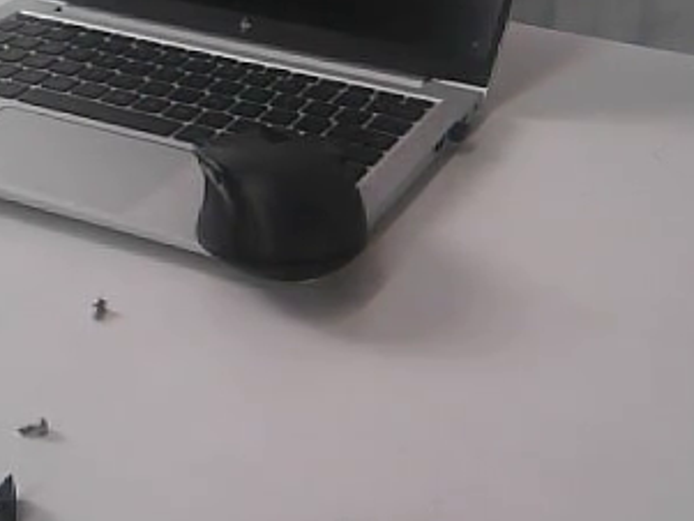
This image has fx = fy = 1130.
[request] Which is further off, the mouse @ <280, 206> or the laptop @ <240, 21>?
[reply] laptop
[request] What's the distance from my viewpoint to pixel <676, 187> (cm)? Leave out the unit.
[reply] 55.8
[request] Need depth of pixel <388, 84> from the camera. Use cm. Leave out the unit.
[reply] 61.5
